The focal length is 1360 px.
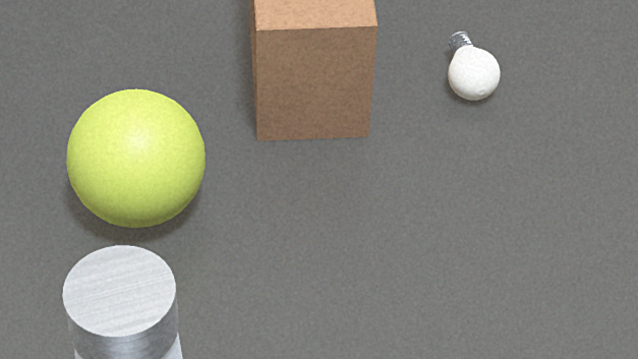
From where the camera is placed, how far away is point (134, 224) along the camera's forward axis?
643 millimetres

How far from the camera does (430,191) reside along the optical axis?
0.690 metres

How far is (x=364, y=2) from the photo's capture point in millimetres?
663

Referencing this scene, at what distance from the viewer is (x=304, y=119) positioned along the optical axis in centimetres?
69.9

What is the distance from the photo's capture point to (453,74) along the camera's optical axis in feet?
2.359

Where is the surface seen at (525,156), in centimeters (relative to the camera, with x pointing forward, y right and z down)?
(70.8, 10.7, -1.2)

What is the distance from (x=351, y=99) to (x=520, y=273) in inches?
4.79

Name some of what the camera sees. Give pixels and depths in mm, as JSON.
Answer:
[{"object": "ball", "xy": [135, 158], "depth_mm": 622}, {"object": "box", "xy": [311, 33], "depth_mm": 653}, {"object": "bulb", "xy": [471, 68], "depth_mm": 713}]

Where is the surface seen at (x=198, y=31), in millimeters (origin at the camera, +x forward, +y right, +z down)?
(763, -67, -83)

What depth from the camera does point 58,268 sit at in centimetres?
65.2

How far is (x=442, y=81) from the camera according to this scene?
74.1 centimetres

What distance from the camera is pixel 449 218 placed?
67.9 cm
